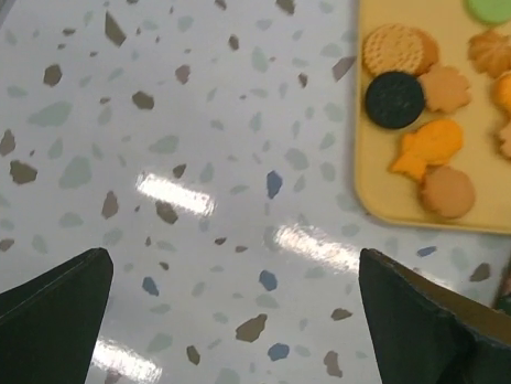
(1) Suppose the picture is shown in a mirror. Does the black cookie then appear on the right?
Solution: no
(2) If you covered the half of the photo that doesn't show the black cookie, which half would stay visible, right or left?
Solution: right
